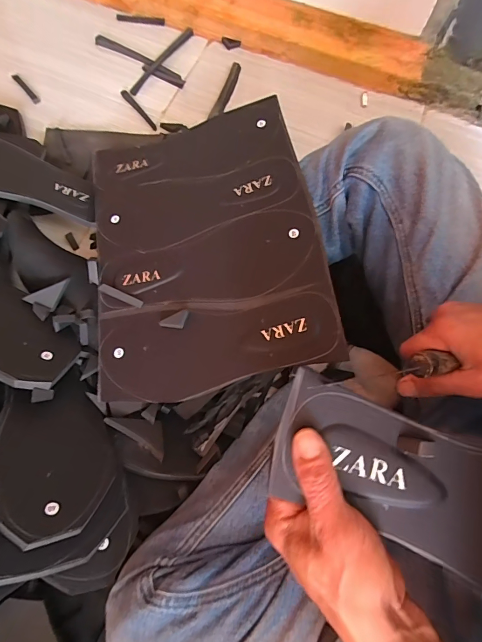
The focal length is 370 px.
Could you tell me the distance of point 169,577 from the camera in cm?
29.9

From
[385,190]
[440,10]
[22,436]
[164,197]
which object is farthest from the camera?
[440,10]

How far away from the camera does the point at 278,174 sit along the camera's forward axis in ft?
1.412

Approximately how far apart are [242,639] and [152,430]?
0.663 feet

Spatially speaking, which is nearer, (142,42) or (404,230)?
(404,230)

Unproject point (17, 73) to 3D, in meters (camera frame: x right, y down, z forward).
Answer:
(-0.367, -0.408, 0.610)

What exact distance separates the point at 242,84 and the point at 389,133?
384 millimetres

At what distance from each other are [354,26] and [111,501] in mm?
766

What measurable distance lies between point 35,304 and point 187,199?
8.56 inches

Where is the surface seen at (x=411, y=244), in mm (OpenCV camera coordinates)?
(175, -79, 381)

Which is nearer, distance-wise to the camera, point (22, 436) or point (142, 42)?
point (22, 436)

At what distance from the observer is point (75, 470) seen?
0.354 m

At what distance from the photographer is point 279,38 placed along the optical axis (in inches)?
24.82

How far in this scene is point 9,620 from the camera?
32.6cm

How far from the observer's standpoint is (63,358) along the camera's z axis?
40.6 centimetres

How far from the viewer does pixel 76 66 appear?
0.624 meters

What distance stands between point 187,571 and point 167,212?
0.372m

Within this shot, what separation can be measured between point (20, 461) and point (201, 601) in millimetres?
197

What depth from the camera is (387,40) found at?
1.983 ft

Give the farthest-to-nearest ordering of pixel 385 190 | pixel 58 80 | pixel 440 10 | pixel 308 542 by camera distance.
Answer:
pixel 58 80
pixel 440 10
pixel 385 190
pixel 308 542

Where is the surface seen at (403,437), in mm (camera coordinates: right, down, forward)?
(101, 72, 231)

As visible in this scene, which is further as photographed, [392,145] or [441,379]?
[392,145]

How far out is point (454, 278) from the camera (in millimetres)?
373
